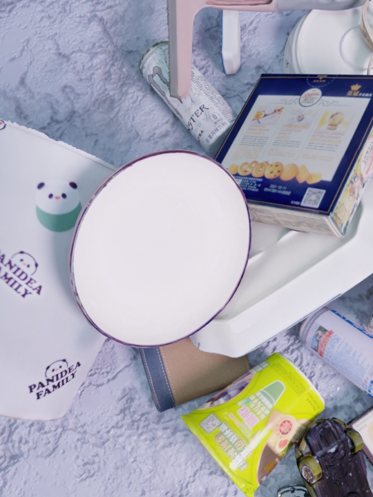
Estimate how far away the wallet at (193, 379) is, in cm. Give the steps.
Edges: (149, 386), (247, 355)
Actual size ≈ 11.6 cm
Size in pixels = √((247 − 149)² + (386 − 355)²) = 103 px
Focal length ≈ 630 px
Depth = focal length × actual size / size in pixels = 630 × 11.6 / 103 = 71.0 cm
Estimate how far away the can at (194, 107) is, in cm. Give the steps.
Edges: (148, 48), (224, 137)
Actual size ≈ 14.2 cm
Size in pixels = √((224 − 148)² + (137 − 48)²) = 117 px
Depth = focal length × actual size / size in pixels = 630 × 14.2 / 117 = 76.5 cm
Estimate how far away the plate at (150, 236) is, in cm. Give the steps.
Edges: (160, 152), (160, 346)
Actual size ≈ 18.5 cm
Size in pixels = 346 − 152 = 194 px
Depth = focal length × actual size / size in pixels = 630 × 18.5 / 194 = 60.1 cm
